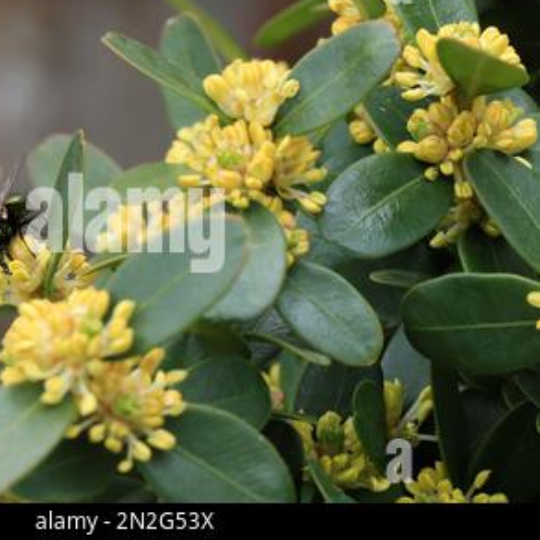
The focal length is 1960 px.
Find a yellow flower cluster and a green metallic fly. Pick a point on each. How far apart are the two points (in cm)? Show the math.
Yellow flower cluster: pixel (253, 148), depth ≈ 15.8 cm
Green metallic fly: pixel (2, 222), depth ≈ 17.9 cm
Difference in the image plane ≈ 2.2 cm
Depth difference = 17.9 − 15.8 = 2.1 cm
Straight-line distance = √(difference in the image plane² + depth difference²) = √(2.2² + 2.1²) = 3.0 cm
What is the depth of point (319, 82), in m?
0.160
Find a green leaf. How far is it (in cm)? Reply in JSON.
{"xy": [67, 203], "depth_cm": 15.8}
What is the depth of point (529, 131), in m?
0.161
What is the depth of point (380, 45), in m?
0.157
